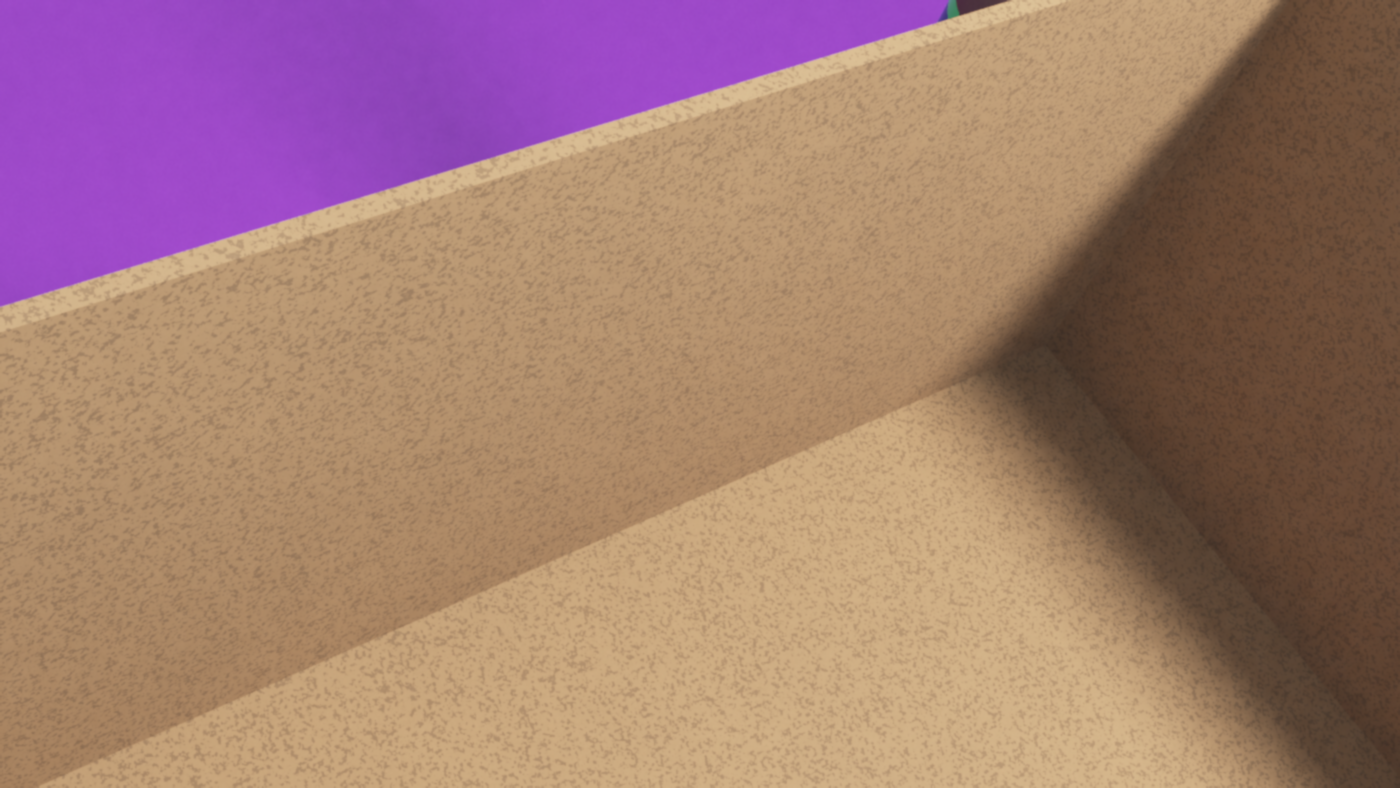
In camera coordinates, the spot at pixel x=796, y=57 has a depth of 80.2 inches.
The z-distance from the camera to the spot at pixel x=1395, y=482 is 26.3 inches.
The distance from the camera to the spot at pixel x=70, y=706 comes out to 21.1 inches.
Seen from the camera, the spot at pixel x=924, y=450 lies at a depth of 28.8 inches.
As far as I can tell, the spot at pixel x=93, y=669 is 20.7 inches from the camera.
